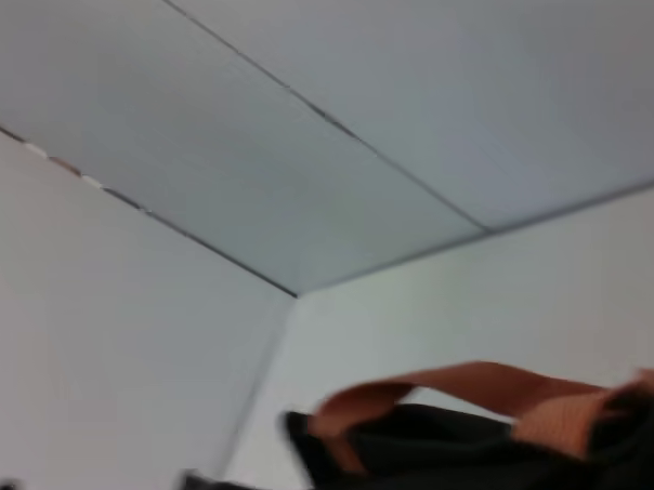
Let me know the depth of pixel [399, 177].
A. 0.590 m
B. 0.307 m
A
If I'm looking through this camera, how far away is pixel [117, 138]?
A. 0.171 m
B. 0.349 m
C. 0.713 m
C
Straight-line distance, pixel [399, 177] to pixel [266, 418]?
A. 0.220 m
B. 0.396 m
B
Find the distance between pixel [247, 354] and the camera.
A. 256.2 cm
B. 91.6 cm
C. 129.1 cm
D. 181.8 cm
B
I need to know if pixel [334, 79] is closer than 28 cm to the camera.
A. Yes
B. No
B
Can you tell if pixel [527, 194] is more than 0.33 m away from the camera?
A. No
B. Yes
B
